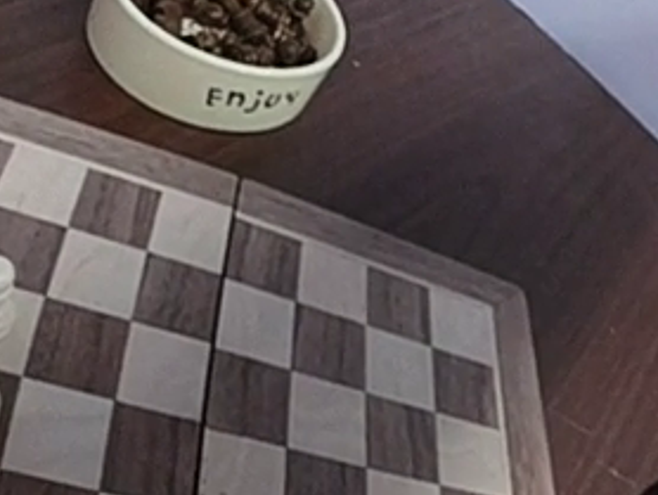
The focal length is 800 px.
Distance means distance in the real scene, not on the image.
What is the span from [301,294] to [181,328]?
0.175 ft

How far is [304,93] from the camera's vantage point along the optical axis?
38.7cm

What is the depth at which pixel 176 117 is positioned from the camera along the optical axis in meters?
0.367

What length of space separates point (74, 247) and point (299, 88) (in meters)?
0.152

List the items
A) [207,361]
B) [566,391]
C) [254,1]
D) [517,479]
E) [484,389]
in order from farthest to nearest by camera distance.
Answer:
[254,1] > [566,391] > [484,389] > [517,479] > [207,361]

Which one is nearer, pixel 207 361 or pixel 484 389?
pixel 207 361

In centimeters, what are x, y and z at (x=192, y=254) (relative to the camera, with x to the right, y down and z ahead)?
(-4.9, 0.2, 28.8)

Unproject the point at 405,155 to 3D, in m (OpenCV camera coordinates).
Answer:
(0.041, -0.050, 0.433)

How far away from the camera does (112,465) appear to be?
224 millimetres

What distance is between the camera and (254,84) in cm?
35.8

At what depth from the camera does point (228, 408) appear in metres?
0.254

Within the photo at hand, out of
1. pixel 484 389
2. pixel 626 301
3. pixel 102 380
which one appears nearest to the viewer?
pixel 102 380

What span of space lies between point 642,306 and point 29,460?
0.365m

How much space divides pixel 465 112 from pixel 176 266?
269 millimetres

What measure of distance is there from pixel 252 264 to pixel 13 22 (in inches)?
7.17

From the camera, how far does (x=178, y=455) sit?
0.773 ft

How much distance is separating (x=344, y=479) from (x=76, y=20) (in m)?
0.265

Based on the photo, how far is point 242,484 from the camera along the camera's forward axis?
0.238 m

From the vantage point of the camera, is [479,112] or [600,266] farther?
[479,112]

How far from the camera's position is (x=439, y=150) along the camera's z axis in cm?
45.2

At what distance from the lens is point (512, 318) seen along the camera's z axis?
34.8 centimetres

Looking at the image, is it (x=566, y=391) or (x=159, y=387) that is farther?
(x=566, y=391)

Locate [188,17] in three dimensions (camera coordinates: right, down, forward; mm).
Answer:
(-74, -118, 398)
